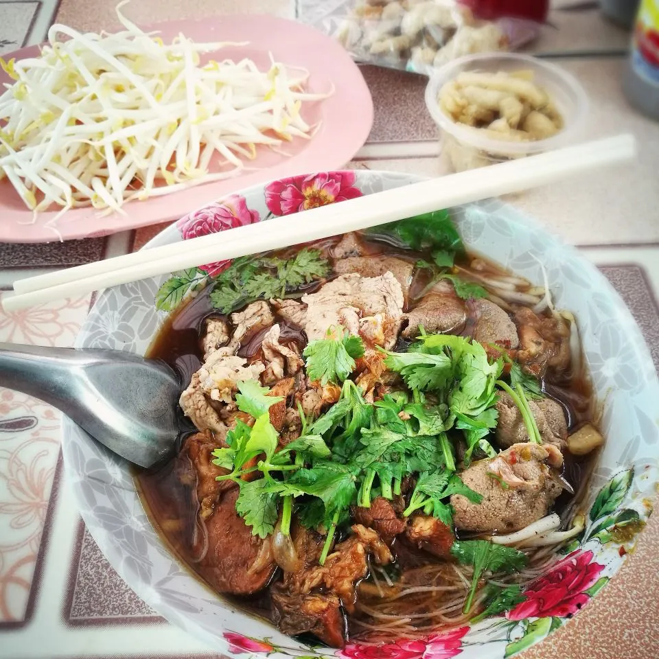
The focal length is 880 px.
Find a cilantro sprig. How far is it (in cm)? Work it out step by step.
Position in the image: (266, 278)
Edge pixels: (210, 296), (327, 260)
Apparent size = sqrt((327 - 210)^2 + (296 - 260)^2) = 122 px
Actual size: about 4.8 cm
Depth = focal length * actual size / apparent size = 880 * 4.8 / 122 = 34.6 cm
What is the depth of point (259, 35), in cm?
48.5
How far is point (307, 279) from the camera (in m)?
0.35
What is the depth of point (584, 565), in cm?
25.8
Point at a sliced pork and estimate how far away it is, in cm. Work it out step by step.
Position in the image: (355, 305)
Edge pixels: (307, 310), (403, 301)
Apparent size = sqrt((403 - 307)^2 + (310 - 301)^2) = 96 px
Actual size: about 3.6 cm
Depth = focal length * actual size / apparent size = 880 * 3.6 / 96 = 33.0 cm
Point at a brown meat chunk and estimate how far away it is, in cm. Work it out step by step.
Position in the image: (518, 494)
Edge pixels: (455, 524), (561, 456)
Apparent size = sqrt((561 - 455)^2 + (524 - 456)^2) = 126 px
Actual size: about 4.1 cm
Depth = focal length * actual size / apparent size = 880 * 4.1 / 126 = 28.6 cm
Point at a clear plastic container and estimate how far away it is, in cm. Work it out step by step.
Position in the image: (494, 150)
Edge pixels: (438, 124), (585, 94)
Apparent size = sqrt((585 - 438)^2 + (124 - 94)^2) = 150 px
Actual size: about 7.0 cm
Depth = focal length * actual size / apparent size = 880 * 7.0 / 150 = 41.1 cm
